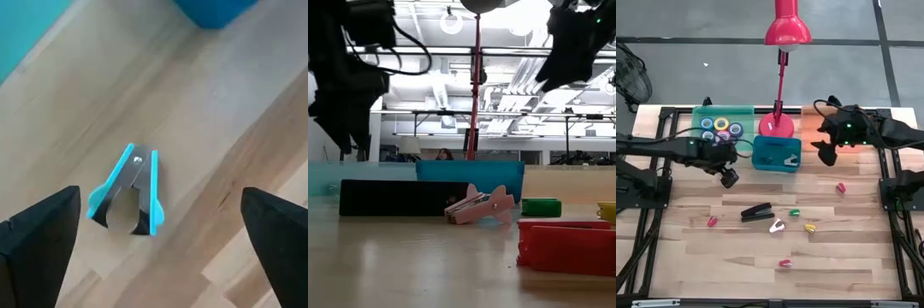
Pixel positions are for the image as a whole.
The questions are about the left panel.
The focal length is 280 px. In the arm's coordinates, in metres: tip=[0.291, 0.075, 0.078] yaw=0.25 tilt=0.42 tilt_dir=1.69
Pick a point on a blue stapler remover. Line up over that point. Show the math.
Blue stapler remover: at (138, 168)
Going straight down, the gripper lands at: (148, 194)
Gap right in the picture ≈ -0.006 m
Gap up in the picture ≈ 0.016 m
Picture right, in the arm's axes = (cos(yaw), sin(yaw)) = (cos(0.25), sin(0.25)) = (0.969, 0.247)
Picture up, in the arm's axes = (-sin(yaw), cos(yaw)) = (-0.247, 0.969)
Move = gap right · picture right + gap up · picture up = -0.006 · (0.969, 0.247) + 0.016 · (-0.247, 0.969) = (-0.010, 0.014) m
Goal = tip + move = (0.291, 0.075) + (-0.010, 0.014) = (0.281, 0.089) m
Length of the move = √((-0.010)² + 0.014²) = 0.017 m
Lined up to begin with (within 0.02 m)? 0.017 < 0.02, so yes
